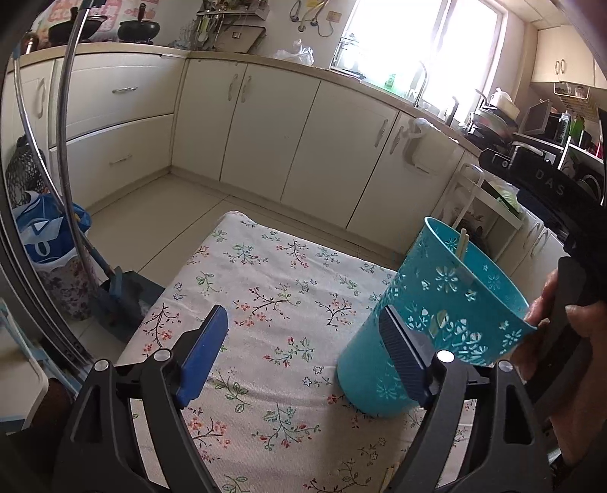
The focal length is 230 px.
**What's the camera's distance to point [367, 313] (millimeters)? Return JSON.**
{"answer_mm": 296}

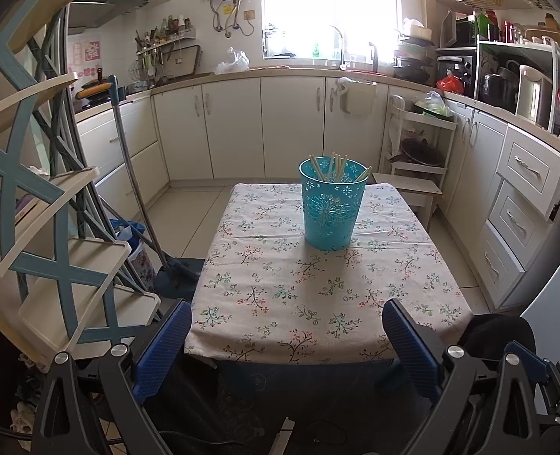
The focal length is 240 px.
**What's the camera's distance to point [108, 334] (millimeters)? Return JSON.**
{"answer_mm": 307}

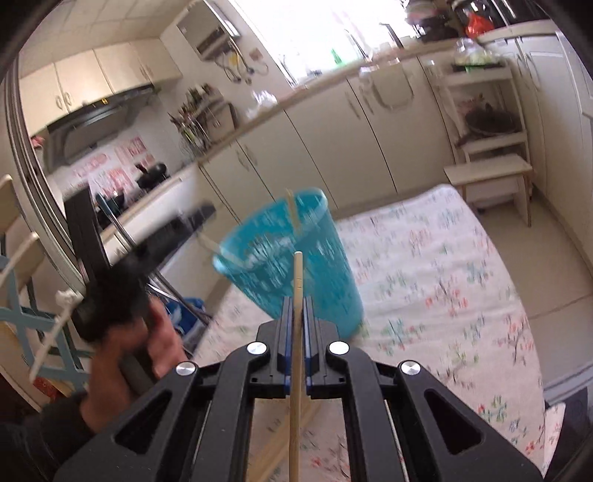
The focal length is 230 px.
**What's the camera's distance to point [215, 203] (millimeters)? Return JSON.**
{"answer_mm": 1527}

